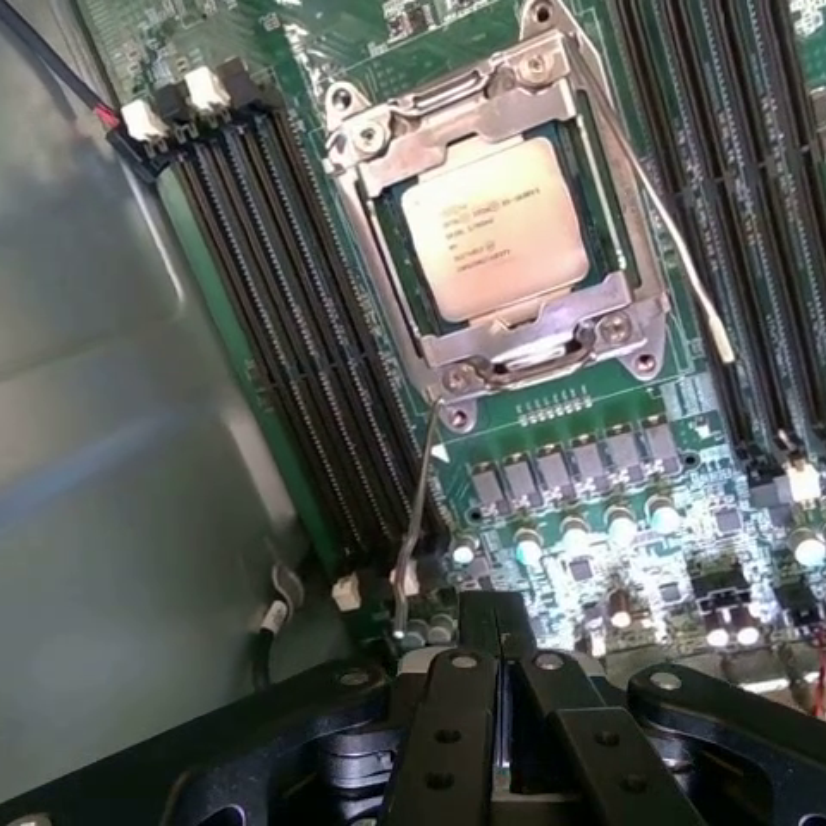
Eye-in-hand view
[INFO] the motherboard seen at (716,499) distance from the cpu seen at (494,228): 10 centimetres.
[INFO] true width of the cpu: 4 centimetres.
